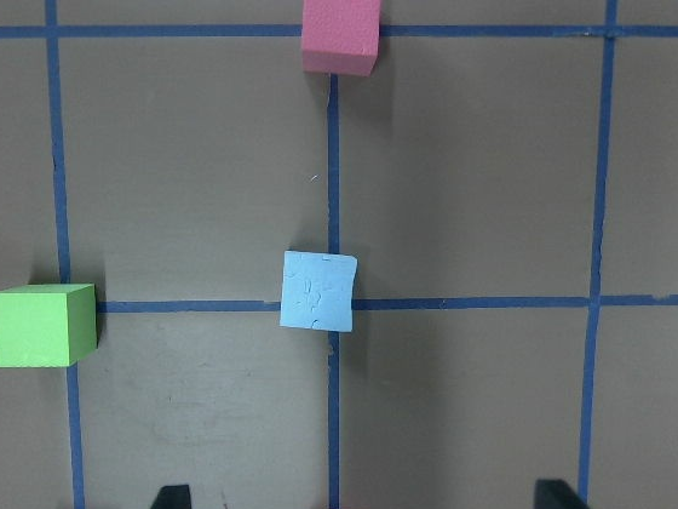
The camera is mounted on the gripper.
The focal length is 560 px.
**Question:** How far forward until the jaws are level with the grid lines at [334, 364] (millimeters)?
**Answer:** 354 mm from the fingertips.

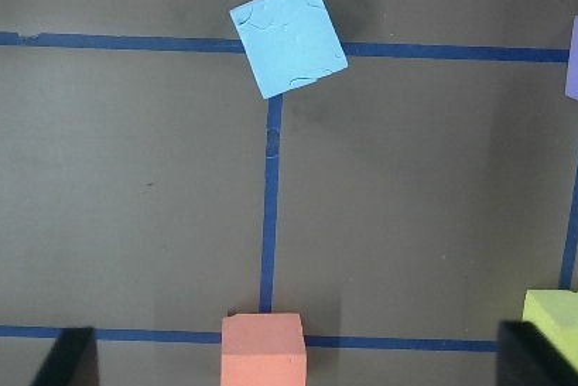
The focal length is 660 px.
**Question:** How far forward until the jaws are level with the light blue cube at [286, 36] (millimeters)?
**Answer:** 268 mm from the fingertips.

